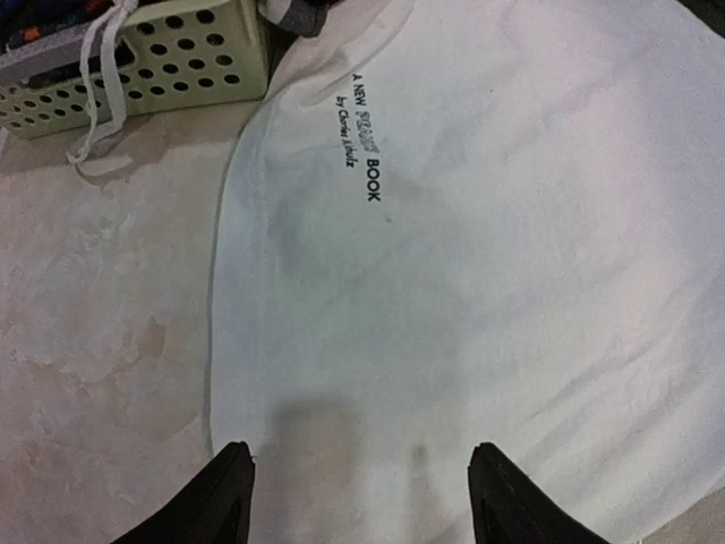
Input: What lateral offset separates the white perforated plastic basket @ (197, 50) from the gripper's fingertips, in mm? Leave out the unit. Use signs: + is right.
Output: -77
Input: What's the z-distance of the white perforated plastic basket from the camera, in mm? Leave out the unit.
Output: 152
Input: In the wrist image, what vertical offset does the white perforated plastic basket have from the end effector's pointing axis, in mm? Leave out the unit. Count up as positive.
Output: +116
